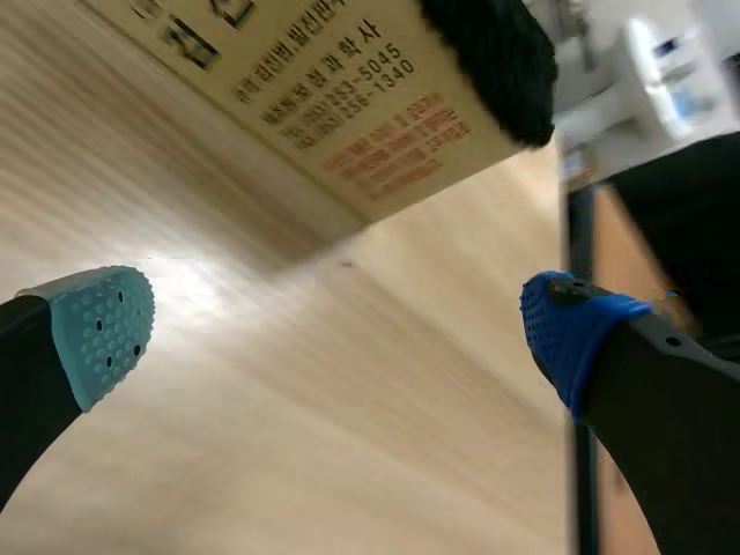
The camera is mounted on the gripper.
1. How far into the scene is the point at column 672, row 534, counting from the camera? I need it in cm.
6.8 cm
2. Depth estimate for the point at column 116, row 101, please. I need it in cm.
18.1 cm
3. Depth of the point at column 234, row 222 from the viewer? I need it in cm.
20.8 cm
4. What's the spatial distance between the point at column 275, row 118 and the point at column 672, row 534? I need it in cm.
19.4 cm
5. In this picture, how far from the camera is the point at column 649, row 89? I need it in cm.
173.2 cm
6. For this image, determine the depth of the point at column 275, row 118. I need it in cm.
20.1 cm
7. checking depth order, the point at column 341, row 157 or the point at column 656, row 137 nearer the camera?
The point at column 341, row 157
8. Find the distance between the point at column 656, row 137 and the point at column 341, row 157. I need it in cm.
201.9 cm
